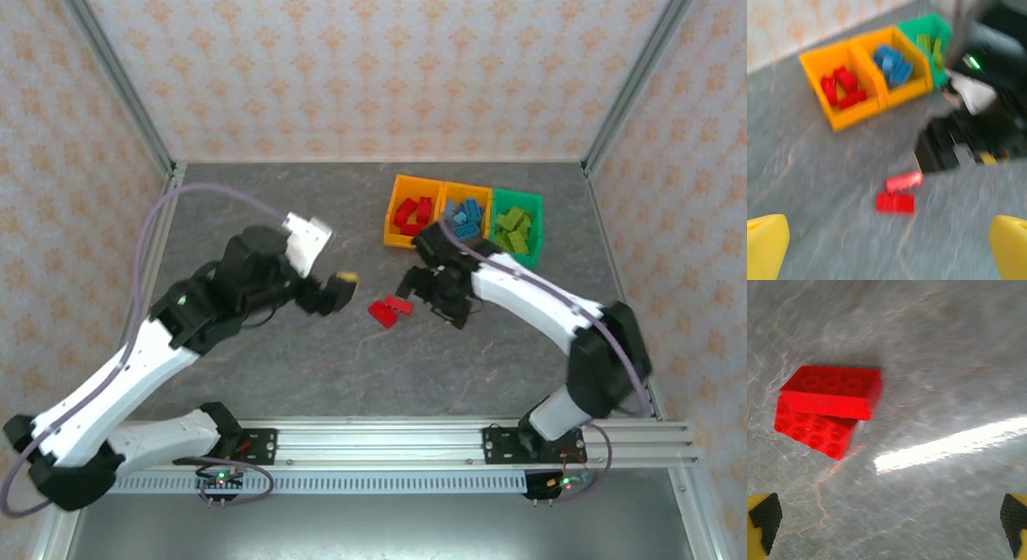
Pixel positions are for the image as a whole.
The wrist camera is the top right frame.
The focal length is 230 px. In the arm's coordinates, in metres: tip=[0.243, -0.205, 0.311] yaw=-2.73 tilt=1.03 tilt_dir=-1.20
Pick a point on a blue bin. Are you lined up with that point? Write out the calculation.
Blue bin: at (907, 93)
Spot straight below the gripper: (876, 270)
Gap right in the image ≈ 0.058 m
Gap up in the image ≈ 0.332 m
Image right, in the arm's axes = (cos(yaw), sin(yaw)) = (cos(-2.73), sin(-2.73)) = (-0.916, -0.400)
Image up, in the arm's axes = (-sin(yaw), cos(yaw)) = (0.400, -0.916)
Move = gap right × image right + gap up × image up = 0.058 × (-0.916, -0.400) + 0.332 × (0.400, -0.916) = (0.080, -0.327) m
New position = tip + move = (0.243, -0.205) + (0.080, -0.327) = (0.323, -0.532) m
Length of the move = √(0.080² + (-0.327)²) = 0.337 m
Lined up (within 0.02 m)? 0.337 ≥ 0.02, so no
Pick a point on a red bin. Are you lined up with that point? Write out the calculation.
Red bin: at (854, 116)
Spot straight below the gripper: (876, 270)
Gap right in the image ≈ -0.052 m
Gap up in the image ≈ 0.267 m
Image right, in the arm's axes = (cos(yaw), sin(yaw)) = (cos(-2.73), sin(-2.73)) = (-0.916, -0.400)
Image up, in the arm's axes = (-sin(yaw), cos(yaw)) = (0.400, -0.916)
Move = gap right × image right + gap up × image up = -0.052 × (-0.916, -0.400) + 0.267 × (0.400, -0.916) = (0.154, -0.224) m
New position = tip + move = (0.243, -0.205) + (0.154, -0.224) = (0.397, -0.429) m
Length of the move = √(0.154² + (-0.224)²) = 0.272 m
Lined up (within 0.02 m)? 0.272 ≥ 0.02, so no
